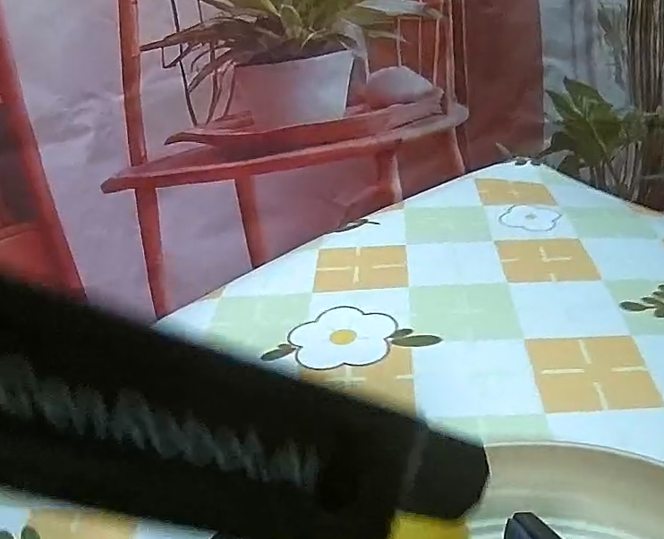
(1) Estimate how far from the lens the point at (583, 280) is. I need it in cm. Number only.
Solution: 35.0
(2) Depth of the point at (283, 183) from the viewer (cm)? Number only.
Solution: 81.6
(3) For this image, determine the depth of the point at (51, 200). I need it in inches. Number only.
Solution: 29.2
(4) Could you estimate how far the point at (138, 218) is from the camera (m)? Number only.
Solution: 0.788
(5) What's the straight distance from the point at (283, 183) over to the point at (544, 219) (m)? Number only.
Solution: 0.446
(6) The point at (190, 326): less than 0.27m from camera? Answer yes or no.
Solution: no
